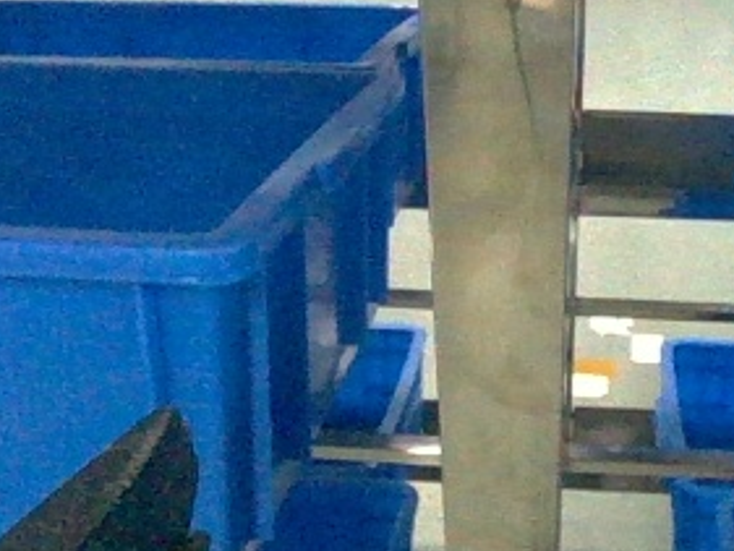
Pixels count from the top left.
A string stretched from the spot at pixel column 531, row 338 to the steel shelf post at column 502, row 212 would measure 4.1 centimeters.
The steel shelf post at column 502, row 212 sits 27.7 centimeters from the camera.
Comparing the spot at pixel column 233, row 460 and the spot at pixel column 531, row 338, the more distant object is the spot at pixel column 233, row 460.
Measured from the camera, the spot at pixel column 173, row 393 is 44.4 centimeters away.
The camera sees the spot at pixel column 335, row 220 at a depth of 58.9 centimeters.
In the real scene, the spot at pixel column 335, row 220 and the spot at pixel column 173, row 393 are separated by 17.5 centimeters, point to point.
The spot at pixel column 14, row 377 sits 45.3 centimeters from the camera.
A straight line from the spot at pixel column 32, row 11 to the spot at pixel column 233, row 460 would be 80.0 centimeters long.
